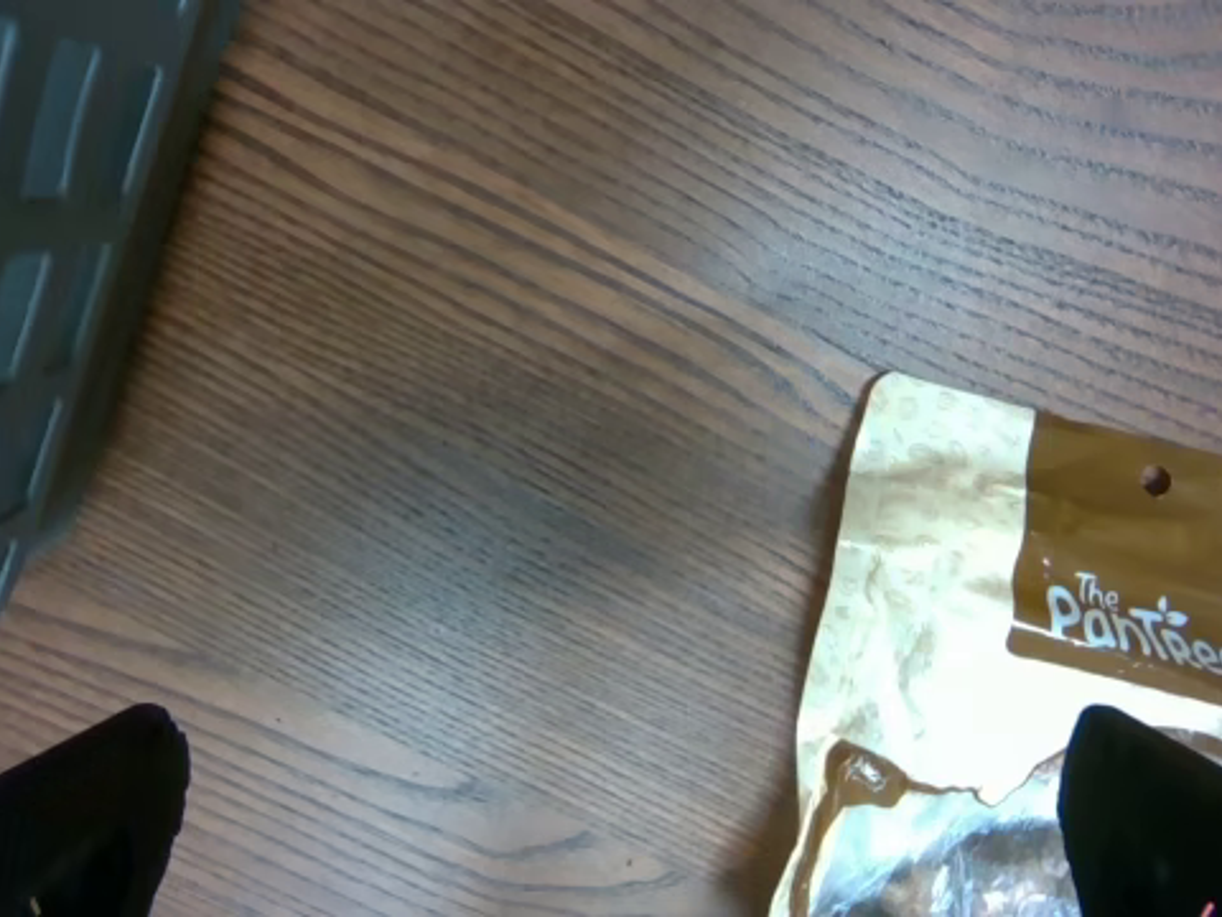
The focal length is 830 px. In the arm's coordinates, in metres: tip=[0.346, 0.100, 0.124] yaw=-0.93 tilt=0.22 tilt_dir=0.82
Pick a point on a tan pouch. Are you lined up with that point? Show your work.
Tan pouch: at (1083, 564)
Where the gripper would land: (627, 468)
Error right in the picture ≈ 0.114 m
Error up in the picture ≈ -0.018 m
Picture right, in the arm's axes = (cos(yaw), sin(yaw)) = (cos(-0.93), sin(-0.93)) = (0.598, -0.802)
Picture up, in the arm's axes = (-sin(yaw), cos(yaw)) = (0.802, 0.598)
Move = error right × picture right + error up × picture up = 0.114 × (0.598, -0.802) + (-0.018) × (0.802, 0.598) = (0.054, -0.102) m
Target = tip + move = (0.346, 0.100) + (0.054, -0.102) = (0.400, -0.002) m
Length of the move = √(0.054² + (-0.102)²) = 0.115 m
Lined up (within 0.02 m)? 0.115 ≥ 0.02, so no
